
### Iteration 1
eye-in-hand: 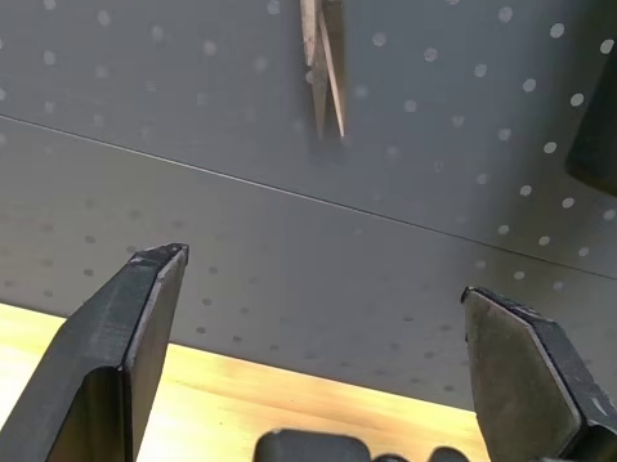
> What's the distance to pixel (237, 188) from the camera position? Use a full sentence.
The distance between the lens and pixel (237, 188) is 26.4 centimeters.
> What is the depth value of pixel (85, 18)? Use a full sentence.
Seen from the camera, pixel (85, 18) lies at a depth of 22.4 centimeters.
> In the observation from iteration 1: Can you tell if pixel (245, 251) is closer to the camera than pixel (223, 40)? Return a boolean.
false
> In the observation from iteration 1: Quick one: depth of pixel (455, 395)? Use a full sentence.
Seen from the camera, pixel (455, 395) lies at a depth of 33.8 centimeters.

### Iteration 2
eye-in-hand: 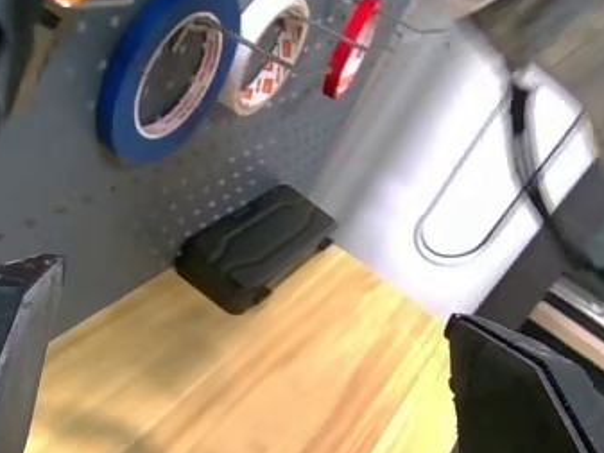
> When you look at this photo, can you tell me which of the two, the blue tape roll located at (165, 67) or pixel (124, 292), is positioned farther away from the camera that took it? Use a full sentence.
Of the blue tape roll located at (165, 67) and pixel (124, 292), the one with the larger depth is pixel (124, 292).
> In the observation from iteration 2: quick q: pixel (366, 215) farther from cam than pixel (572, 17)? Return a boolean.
true
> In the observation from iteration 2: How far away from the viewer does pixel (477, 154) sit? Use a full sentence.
Pixel (477, 154) is at a depth of 102.2 centimeters.
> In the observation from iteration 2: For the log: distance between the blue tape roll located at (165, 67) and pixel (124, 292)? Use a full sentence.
The 3D distance between the blue tape roll located at (165, 67) and pixel (124, 292) comes to 21.4 centimeters.
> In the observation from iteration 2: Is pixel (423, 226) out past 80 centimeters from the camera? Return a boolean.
true
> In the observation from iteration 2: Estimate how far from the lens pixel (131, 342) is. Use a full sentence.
The estimated depth of pixel (131, 342) from the camera is 54.5 centimeters.
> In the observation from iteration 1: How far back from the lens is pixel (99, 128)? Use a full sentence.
The camera is separated from pixel (99, 128) by 24.9 centimeters.
